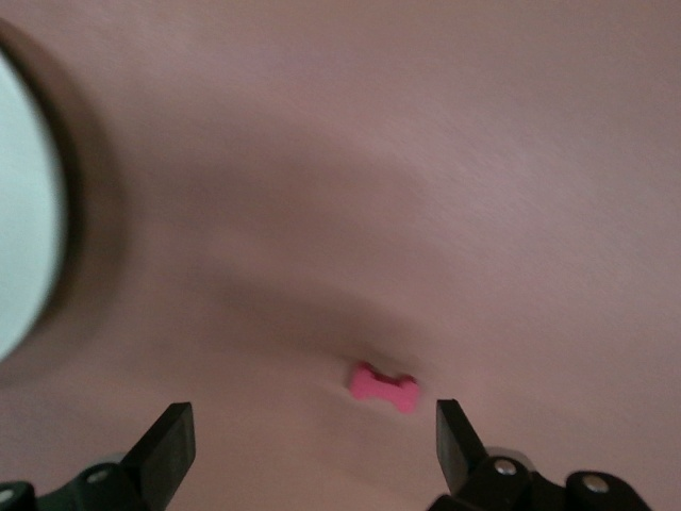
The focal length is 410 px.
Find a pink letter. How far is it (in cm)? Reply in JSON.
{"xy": [385, 388], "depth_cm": 20.3}
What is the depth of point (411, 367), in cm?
20.8
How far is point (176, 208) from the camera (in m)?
0.200
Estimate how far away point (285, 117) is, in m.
0.189
